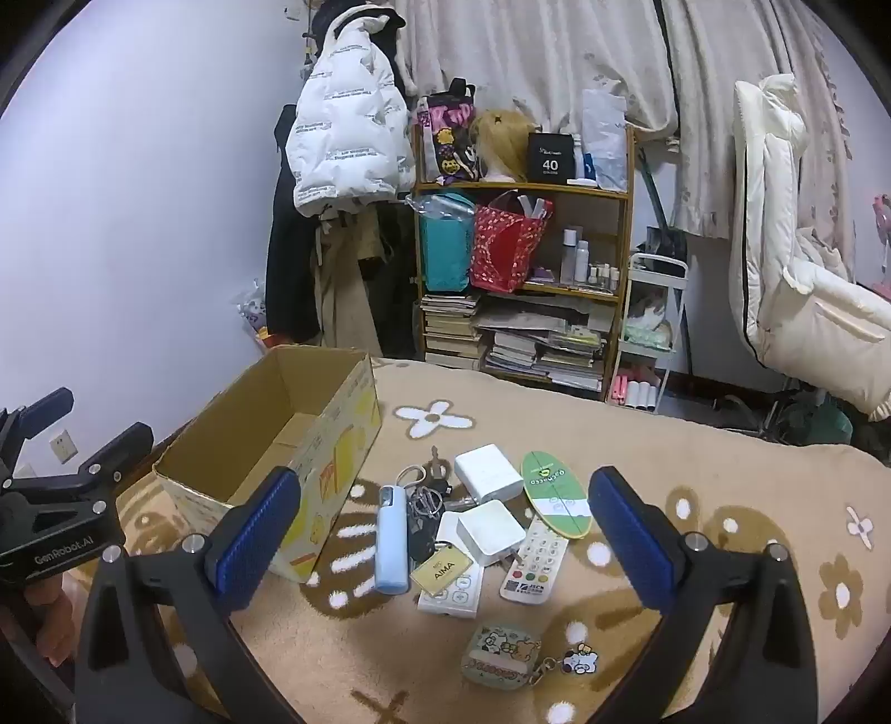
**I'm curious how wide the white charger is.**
2.1 inches

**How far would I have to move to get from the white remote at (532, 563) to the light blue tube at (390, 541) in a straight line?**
5.0 inches

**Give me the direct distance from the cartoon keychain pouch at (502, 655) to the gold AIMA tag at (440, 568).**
3.8 inches

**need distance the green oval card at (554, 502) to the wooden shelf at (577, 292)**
32.8 inches

